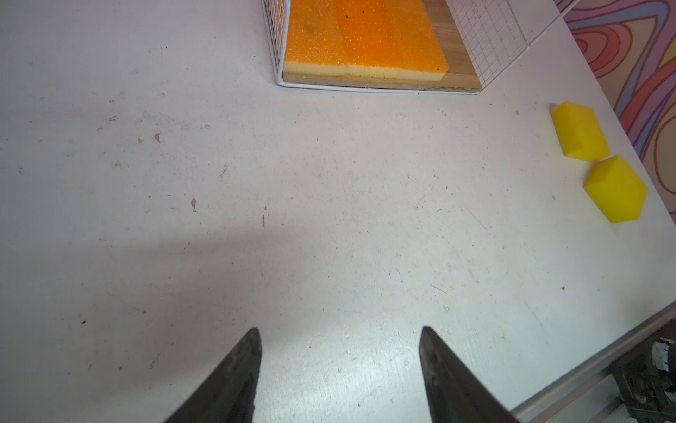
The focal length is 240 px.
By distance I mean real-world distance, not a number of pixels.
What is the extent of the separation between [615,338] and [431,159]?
0.329 meters

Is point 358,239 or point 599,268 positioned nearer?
point 358,239

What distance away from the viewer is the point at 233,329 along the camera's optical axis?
18.0 cm

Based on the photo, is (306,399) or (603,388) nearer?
(306,399)

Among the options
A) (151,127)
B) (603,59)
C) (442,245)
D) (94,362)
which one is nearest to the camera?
(94,362)

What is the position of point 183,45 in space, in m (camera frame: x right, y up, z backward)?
(-0.155, 0.150, -0.233)

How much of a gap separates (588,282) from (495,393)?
0.716 feet

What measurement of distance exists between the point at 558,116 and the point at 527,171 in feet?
0.484

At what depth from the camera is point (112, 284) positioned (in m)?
0.166

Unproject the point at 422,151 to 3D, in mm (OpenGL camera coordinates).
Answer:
(102, 65, -293)

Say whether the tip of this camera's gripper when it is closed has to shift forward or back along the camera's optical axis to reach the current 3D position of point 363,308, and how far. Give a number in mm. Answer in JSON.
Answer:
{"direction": "forward", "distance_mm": 122}

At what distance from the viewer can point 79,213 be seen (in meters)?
0.171

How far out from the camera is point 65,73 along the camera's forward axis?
194 mm

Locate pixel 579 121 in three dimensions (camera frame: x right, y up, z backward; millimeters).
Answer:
(390, 132, -385)

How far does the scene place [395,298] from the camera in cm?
22.9

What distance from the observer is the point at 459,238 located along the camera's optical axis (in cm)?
27.4

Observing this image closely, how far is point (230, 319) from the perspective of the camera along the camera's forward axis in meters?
0.181

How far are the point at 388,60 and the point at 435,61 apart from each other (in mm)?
70

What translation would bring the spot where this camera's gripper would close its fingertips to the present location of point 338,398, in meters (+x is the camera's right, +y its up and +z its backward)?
(0.000, -0.092, -0.095)

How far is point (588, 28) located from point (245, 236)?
871 millimetres

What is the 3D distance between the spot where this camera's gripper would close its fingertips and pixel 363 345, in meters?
0.131

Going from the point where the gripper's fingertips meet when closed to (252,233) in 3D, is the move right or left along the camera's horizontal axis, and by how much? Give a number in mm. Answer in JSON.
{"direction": "left", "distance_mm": 75}

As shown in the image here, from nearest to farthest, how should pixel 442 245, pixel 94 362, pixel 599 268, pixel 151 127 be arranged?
pixel 94 362, pixel 151 127, pixel 442 245, pixel 599 268

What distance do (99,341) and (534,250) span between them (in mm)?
439

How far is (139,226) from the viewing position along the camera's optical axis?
0.591ft

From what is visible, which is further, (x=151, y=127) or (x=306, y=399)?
(x=151, y=127)

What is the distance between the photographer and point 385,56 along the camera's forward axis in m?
0.272
